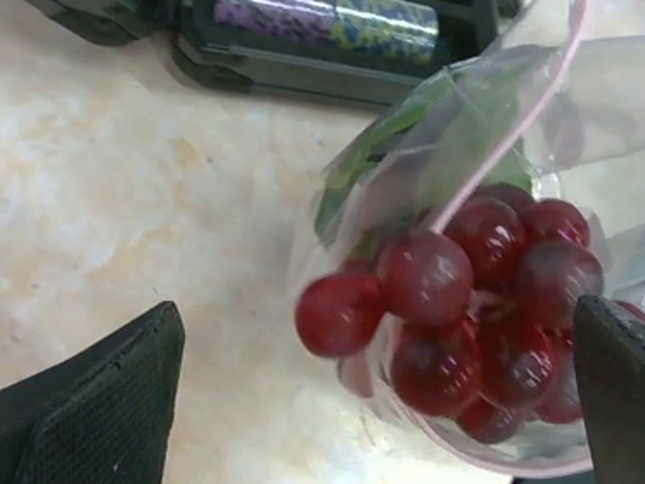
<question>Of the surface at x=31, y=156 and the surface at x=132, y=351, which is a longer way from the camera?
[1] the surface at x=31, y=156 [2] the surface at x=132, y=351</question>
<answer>1</answer>
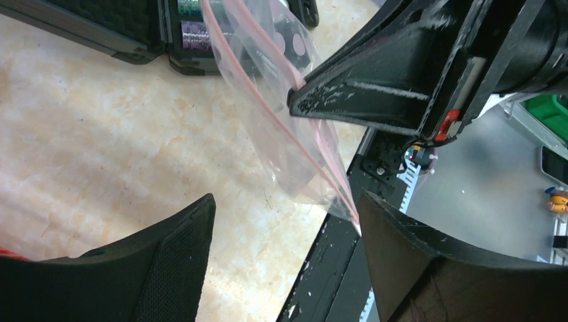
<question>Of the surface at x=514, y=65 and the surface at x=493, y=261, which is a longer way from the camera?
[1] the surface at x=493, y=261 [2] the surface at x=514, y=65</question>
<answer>2</answer>
